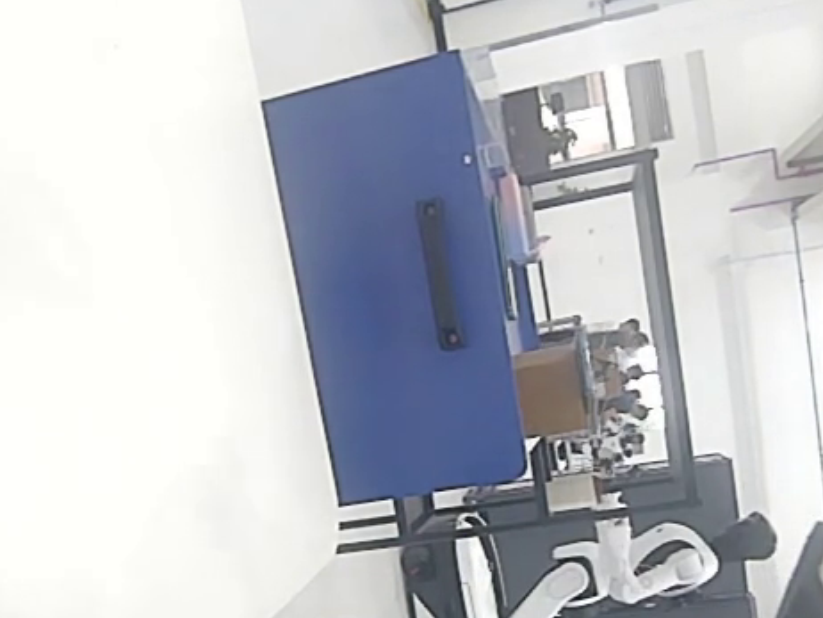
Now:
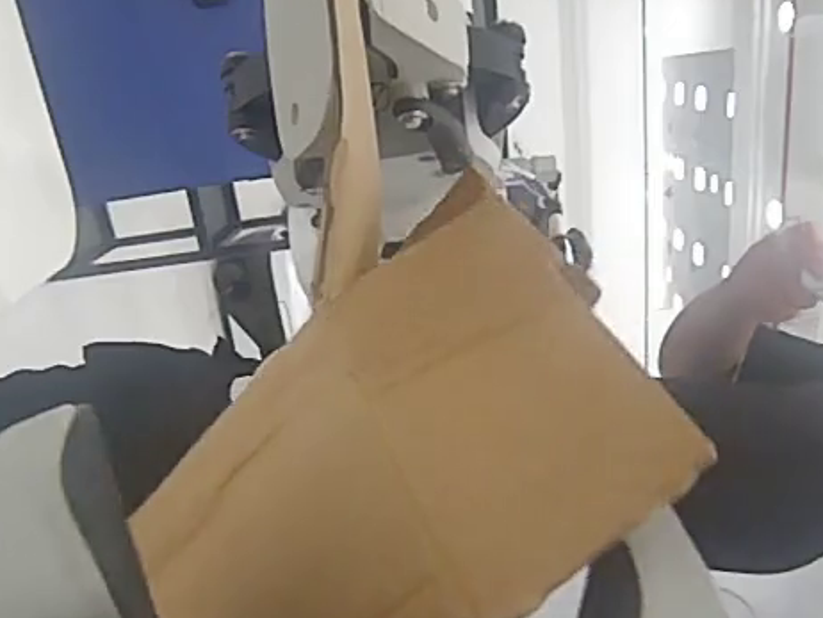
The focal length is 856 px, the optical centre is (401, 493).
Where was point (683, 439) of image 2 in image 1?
moved
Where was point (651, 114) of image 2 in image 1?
[821, 400]
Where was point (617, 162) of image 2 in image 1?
[791, 447]
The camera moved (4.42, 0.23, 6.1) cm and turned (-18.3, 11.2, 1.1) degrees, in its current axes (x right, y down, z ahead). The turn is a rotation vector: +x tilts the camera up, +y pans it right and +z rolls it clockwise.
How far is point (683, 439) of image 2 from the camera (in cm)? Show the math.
In image 1: it moved, so can't triangulate
Depth by eye ≈ 11.7 cm
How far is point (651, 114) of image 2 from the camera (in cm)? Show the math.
In image 1: (821, 400)
Lens distortion: small
Corrected for the turn = (821, 400) rotated by (18.3, -11.2, -1.1) degrees = (651, 114)
Disparity in x = 651 - 651 = 0 px, too small to triangulate
Depth by eye ≈ 713.9 cm
